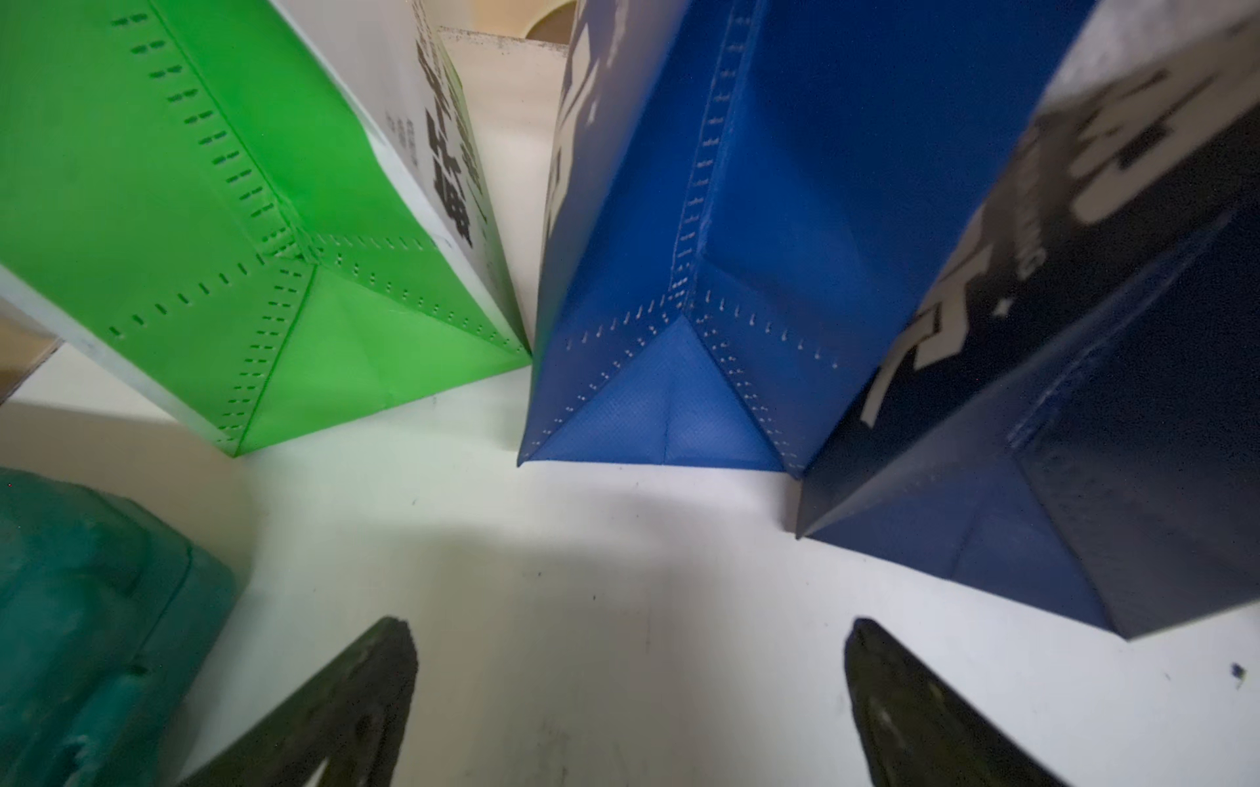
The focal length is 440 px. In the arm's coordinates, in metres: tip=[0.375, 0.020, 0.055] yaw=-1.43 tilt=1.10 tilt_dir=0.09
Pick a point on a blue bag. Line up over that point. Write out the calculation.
Blue bag: at (715, 272)
Spot straight below the gripper: (616, 665)
Error right in the image ≈ 0.021 m
Error up in the image ≈ 0.079 m
Image right, in the arm's axes = (cos(yaw), sin(yaw)) = (cos(-1.43), sin(-1.43)) = (0.140, -0.990)
Image up, in the arm's axes = (-sin(yaw), cos(yaw)) = (0.990, 0.140)
Move = error right × image right + error up × image up = 0.021 × (0.140, -0.990) + 0.079 × (0.990, 0.140) = (0.081, -0.010) m
Goal = tip + move = (0.375, 0.020) + (0.081, -0.010) = (0.456, 0.010) m
Length of the move = √(0.081² + (-0.010)²) = 0.082 m
Lined up before moving (within 0.02 m)? 0.082 ≥ 0.02, so no
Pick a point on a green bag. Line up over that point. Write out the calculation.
Green bag: at (205, 238)
Spot straight below the gripper: (616, 665)
Error right in the image ≈ -0.106 m
Error up in the image ≈ 0.077 m
Image right, in the arm's axes = (cos(yaw), sin(yaw)) = (cos(-1.43), sin(-1.43)) = (0.140, -0.990)
Image up, in the arm's axes = (-sin(yaw), cos(yaw)) = (0.990, 0.140)
Move = error right × image right + error up × image up = -0.106 × (0.140, -0.990) + 0.077 × (0.990, 0.140) = (0.061, 0.116) m
Goal = tip + move = (0.375, 0.020) + (0.061, 0.116) = (0.436, 0.136) m
Length of the move = √(0.061² + 0.116²) = 0.131 m
Lined up before moving (within 0.02 m)? 0.131 ≥ 0.02, so no
